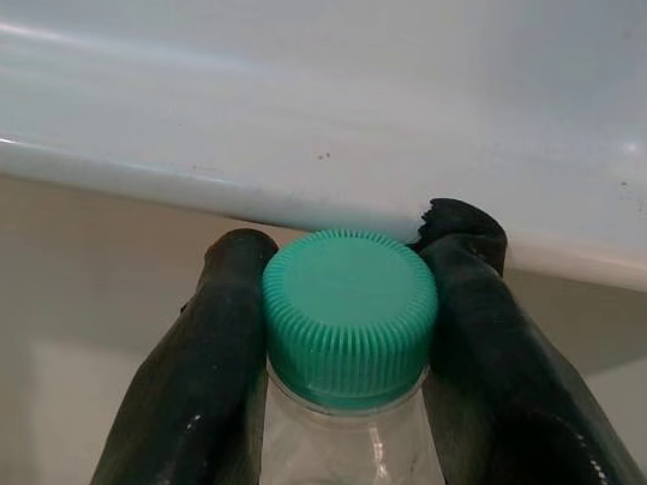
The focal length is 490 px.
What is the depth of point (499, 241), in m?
0.092
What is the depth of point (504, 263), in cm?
9.9
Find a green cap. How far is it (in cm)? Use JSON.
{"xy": [352, 304], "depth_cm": 7.6}
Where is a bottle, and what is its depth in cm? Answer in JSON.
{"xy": [347, 397], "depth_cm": 7.4}
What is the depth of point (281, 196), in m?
0.096
